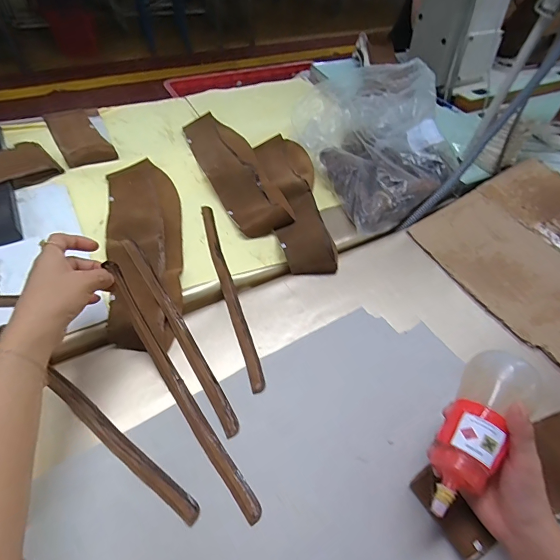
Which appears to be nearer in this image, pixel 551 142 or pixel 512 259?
pixel 512 259

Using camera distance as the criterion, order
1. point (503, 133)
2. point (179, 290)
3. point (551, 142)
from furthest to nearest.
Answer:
1. point (551, 142)
2. point (503, 133)
3. point (179, 290)

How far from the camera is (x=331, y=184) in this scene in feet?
2.190

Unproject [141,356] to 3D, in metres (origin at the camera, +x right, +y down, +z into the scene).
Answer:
(-0.172, 0.095, 0.466)

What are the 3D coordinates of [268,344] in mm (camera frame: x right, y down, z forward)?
(-14, 83, 482)

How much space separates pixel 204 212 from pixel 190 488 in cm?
39.9

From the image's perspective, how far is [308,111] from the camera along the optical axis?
0.753 m

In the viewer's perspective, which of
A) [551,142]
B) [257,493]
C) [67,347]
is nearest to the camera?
[257,493]

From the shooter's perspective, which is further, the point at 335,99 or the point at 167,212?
the point at 335,99

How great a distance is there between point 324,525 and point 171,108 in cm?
78.1

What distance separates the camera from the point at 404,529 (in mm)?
368

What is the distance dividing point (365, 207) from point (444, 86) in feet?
1.649

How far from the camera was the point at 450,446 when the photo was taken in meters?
0.328

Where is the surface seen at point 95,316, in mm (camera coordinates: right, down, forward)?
(-226, 45, 460)

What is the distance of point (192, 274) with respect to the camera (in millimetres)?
533

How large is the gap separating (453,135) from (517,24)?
40.4 cm

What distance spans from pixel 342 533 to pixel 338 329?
230mm

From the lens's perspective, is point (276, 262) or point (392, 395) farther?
point (276, 262)

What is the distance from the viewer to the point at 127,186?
618 millimetres

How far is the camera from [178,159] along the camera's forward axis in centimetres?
68.7

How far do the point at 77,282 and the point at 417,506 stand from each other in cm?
40.1

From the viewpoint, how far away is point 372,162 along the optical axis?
2.160ft

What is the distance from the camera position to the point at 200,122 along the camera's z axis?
75.5 centimetres
